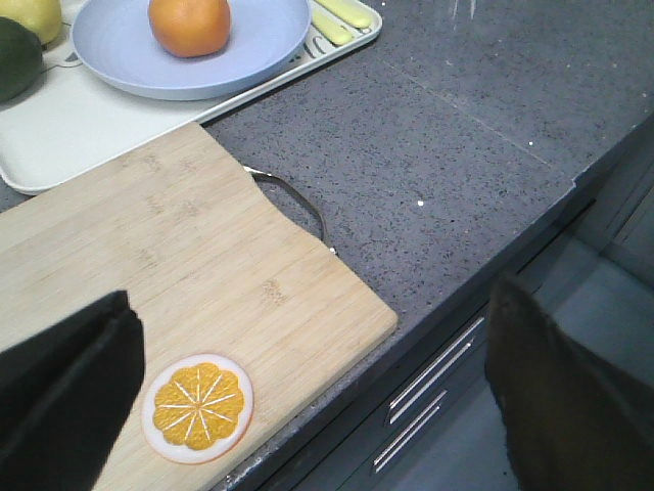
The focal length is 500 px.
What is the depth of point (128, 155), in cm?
38.9
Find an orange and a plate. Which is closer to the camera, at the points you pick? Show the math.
Orange: pixel (191, 28), depth ~ 44.4 cm
Plate: pixel (114, 41), depth ~ 51.2 cm
Depths: 44.4 < 51.2
Closer to the camera: orange
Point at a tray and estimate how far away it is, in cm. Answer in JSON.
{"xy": [72, 123], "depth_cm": 43.4}
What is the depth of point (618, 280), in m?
1.335
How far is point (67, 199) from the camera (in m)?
0.361
